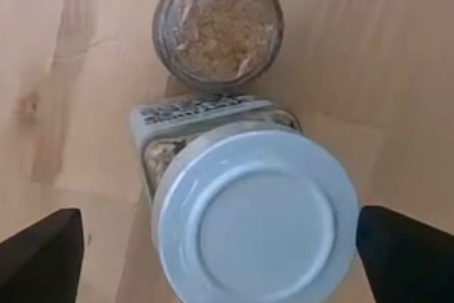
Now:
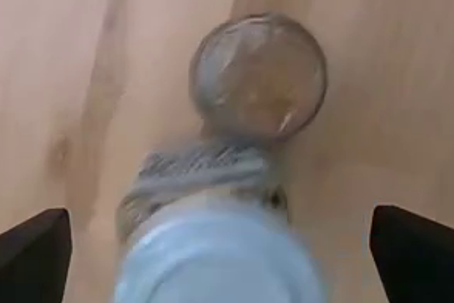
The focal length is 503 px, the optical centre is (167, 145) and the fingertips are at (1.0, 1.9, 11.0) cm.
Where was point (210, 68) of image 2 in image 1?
[172, 19]
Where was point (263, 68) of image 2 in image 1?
[222, 17]
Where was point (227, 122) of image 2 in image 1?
[190, 72]
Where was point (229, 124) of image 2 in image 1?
[192, 74]
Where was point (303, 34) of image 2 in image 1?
out of view
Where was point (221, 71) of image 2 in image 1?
[182, 20]
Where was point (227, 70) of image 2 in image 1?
[188, 19]
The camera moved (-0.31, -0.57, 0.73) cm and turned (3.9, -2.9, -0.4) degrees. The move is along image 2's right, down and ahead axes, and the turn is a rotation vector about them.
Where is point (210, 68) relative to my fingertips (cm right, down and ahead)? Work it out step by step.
In image 1: (172, 19)
Lens distortion: small, but the parallax is too slight for a reliable depth
Depth: about 14.3 cm
Right of the camera = (x - centre x) * depth / focal length = (210 - 167) * 14.3 / 503 = 1.2 cm
Down from the camera = (y - centre y) * depth / focal length = (68 - 145) * 14.3 / 503 = -2.2 cm
From the fingertips = (right, down, depth) - fingertips = (1.2, -2.2, 14.3) - (1.0, 1.9, 11.0) = (0.2, -4.1, 3.3) cm
Between the fingers? no
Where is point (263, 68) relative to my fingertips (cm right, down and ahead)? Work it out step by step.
In image 1: (222, 17)
Lens distortion: small
Without the rotation = (222, 17) rotated by (-3.9, 2.9, 0.4) degrees = (248, 53)
Parallax in x = 248 - 263 = -15 px
Pixels from centre = 248 - 167 = 81 px
Depth = (focal length * move right - pixels from centre * move ahead) / parallax = (503 * (-0.31) - 81 * 0.73) / (-15) = (-155.93 - 59.13) / (-15) = -215.06 / (-15) = 14.3 cm
Right of the camera = (x - centre x) * depth / focal length = (263 - 167) * 14.3 / 503 = 2.7 cm
Down from the camera = (y - centre y) * depth / focal length = (68 - 145) * 14.3 / 503 = -2.2 cm
From the fingertips = (right, down, depth) - fingertips = (2.7, -2.2, 14.3) - (1.0, 1.9, 11.0) = (1.7, -4.1, 3.3) cm
Between the fingers? no
